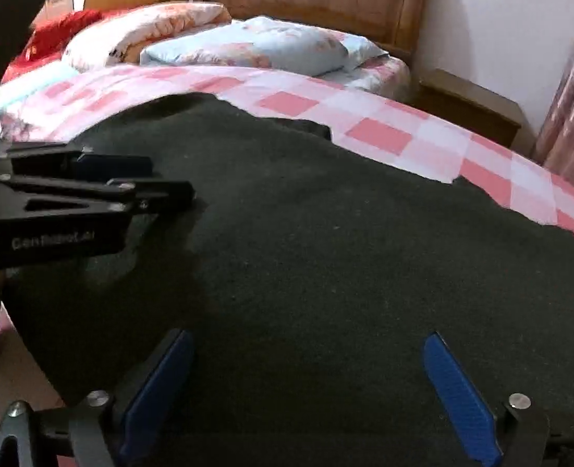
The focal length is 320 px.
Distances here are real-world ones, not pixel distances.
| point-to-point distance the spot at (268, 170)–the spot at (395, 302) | 114 millimeters |
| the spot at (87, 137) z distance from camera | 216 millimeters |
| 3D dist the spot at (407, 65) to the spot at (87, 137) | 1569 millimeters |
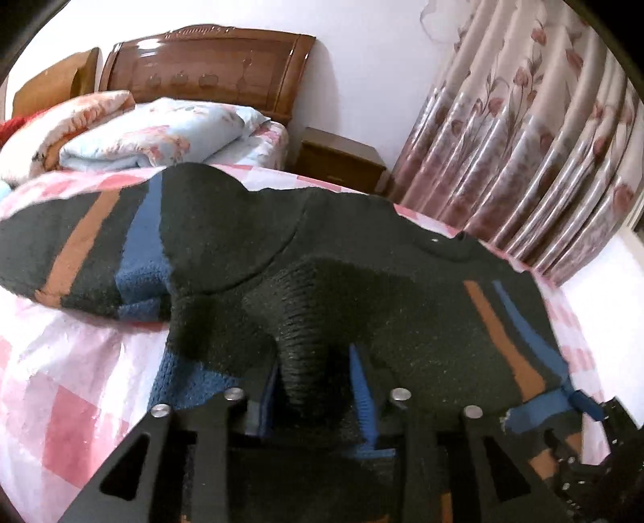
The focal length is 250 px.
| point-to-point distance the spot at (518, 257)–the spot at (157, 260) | 721 millimeters |
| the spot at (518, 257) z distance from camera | 487 millimeters |
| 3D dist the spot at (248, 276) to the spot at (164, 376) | 80 millimeters |
